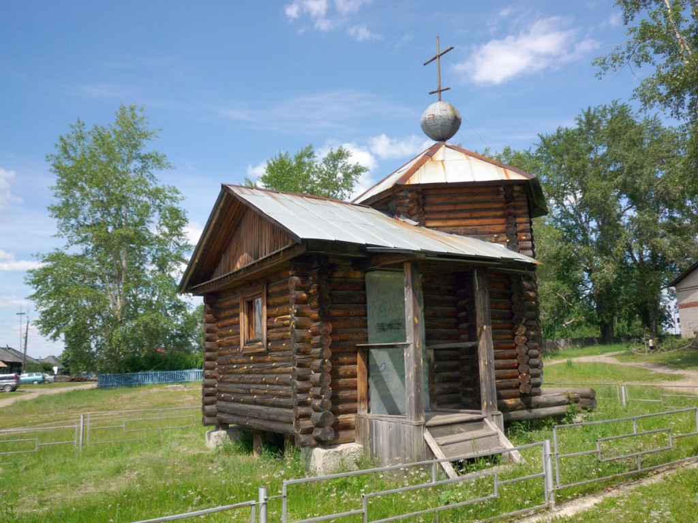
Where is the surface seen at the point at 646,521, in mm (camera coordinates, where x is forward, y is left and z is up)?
(6227, -3299, -2891)

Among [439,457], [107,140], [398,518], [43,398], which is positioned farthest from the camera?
[107,140]

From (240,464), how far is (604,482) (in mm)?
6189

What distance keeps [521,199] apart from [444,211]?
1.78 metres

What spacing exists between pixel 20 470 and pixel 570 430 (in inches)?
449

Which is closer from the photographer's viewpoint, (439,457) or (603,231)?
(439,457)

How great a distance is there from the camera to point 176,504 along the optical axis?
771cm

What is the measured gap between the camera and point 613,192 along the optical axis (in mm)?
40781

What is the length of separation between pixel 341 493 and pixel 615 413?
8.23 metres

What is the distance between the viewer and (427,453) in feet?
27.5

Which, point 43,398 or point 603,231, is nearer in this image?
point 43,398

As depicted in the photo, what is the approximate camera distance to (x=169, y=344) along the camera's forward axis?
1581 inches

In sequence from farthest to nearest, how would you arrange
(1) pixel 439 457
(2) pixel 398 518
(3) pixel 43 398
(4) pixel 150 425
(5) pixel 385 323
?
(3) pixel 43 398 > (4) pixel 150 425 > (5) pixel 385 323 > (1) pixel 439 457 > (2) pixel 398 518

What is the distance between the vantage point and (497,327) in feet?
38.7

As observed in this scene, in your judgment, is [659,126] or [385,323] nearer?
[385,323]

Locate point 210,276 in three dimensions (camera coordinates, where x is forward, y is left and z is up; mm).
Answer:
(13820, 3397, -377)

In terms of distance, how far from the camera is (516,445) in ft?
34.3

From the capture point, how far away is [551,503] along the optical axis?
278 inches

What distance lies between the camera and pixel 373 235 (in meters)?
9.75

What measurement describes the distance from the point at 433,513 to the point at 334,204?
741 cm

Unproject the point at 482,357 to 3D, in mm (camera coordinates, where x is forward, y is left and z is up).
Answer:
(9711, -2305, -1668)

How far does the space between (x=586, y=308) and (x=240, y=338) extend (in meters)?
39.4

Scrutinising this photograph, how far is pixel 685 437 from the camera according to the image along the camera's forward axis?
33.7 ft
